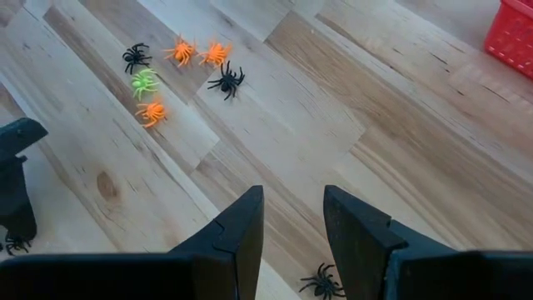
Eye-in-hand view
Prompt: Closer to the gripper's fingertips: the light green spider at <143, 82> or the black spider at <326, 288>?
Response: the black spider

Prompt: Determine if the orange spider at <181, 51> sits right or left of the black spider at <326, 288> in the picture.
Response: left

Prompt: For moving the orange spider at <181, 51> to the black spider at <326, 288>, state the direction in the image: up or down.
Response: down

